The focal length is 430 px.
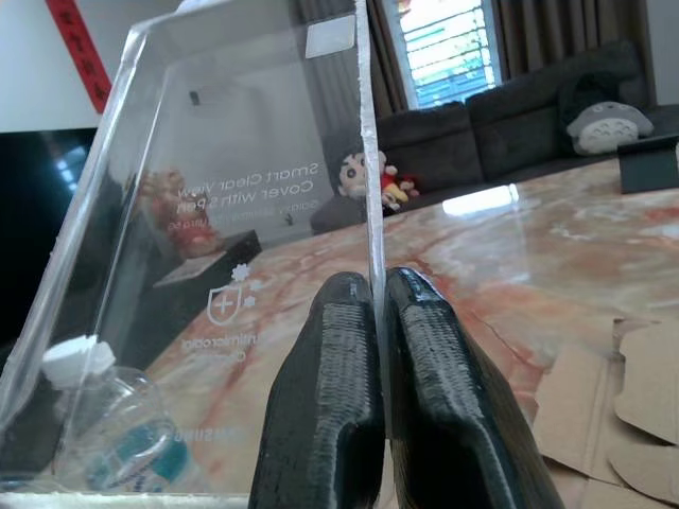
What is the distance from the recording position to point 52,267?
0.462 feet

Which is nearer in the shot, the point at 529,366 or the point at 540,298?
the point at 529,366

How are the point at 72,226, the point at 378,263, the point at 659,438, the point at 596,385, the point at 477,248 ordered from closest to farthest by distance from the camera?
the point at 378,263, the point at 72,226, the point at 659,438, the point at 596,385, the point at 477,248

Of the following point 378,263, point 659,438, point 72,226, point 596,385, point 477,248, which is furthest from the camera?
point 477,248

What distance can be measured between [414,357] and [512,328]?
1.120ft

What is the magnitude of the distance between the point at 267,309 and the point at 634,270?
15.73 inches

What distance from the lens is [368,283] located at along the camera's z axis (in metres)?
0.089

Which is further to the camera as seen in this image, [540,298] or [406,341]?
[540,298]

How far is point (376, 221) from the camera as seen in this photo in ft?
0.342

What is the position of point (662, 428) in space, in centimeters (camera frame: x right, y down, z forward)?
(16.6, 9.0, 22.5)

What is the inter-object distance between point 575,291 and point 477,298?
0.090 meters

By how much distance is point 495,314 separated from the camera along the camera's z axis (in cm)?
40.7

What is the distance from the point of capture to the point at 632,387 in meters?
0.256

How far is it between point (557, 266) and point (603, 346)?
0.177m

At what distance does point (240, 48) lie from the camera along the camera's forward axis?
177 millimetres

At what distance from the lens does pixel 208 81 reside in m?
0.177

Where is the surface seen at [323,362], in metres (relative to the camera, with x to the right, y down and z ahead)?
(-0.003, 0.015, 0.061)

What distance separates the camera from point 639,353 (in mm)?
281

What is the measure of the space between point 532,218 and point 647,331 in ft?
1.254

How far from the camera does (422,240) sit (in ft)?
2.344

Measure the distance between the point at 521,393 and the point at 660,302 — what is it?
0.526ft

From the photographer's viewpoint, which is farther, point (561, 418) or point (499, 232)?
point (499, 232)

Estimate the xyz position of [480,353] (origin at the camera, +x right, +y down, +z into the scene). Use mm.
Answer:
(21, 15, 66)
